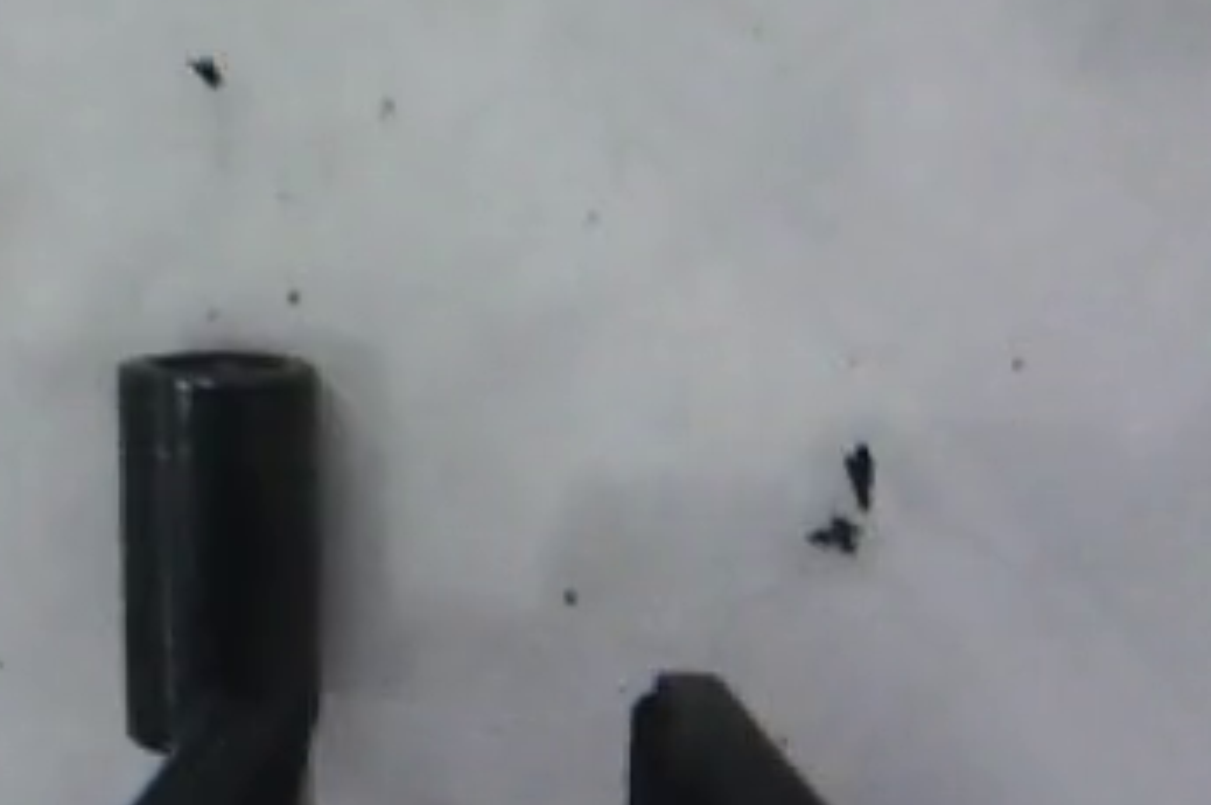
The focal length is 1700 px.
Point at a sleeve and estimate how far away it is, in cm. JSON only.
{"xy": [215, 537], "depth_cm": 15.3}
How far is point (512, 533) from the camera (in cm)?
15.9
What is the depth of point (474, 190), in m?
0.155
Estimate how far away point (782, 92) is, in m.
0.151
